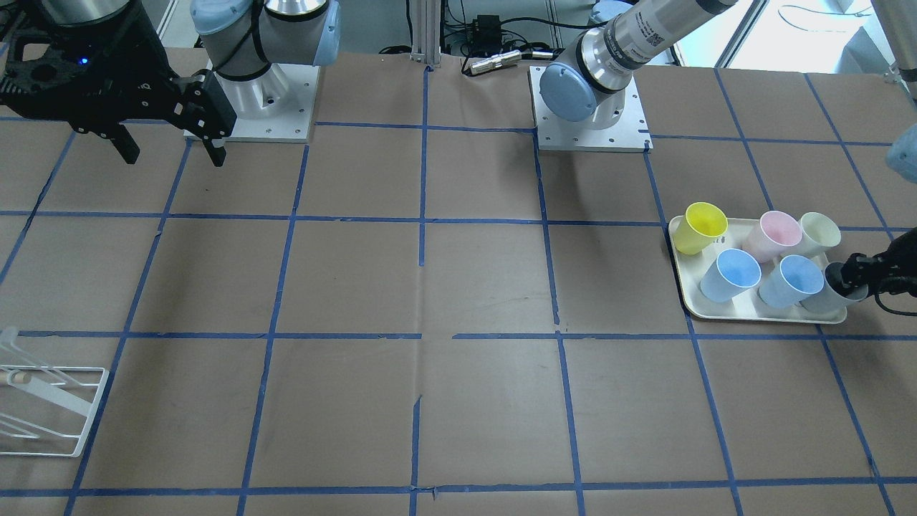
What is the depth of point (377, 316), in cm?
86.6
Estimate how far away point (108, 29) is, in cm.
37.5
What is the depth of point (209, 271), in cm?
89.8
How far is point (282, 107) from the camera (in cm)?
108.1
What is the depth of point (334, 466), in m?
0.743
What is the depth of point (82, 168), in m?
0.993
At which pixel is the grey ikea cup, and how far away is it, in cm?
(827, 300), 85.7 cm
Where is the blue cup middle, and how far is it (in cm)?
(797, 278), 88.8 cm
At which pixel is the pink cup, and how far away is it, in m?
(776, 231), 0.938 m
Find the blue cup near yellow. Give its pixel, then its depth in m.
(736, 271), 0.894 m
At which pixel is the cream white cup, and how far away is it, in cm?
(819, 233), 93.1 cm
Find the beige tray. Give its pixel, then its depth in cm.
(721, 280), 85.7 cm
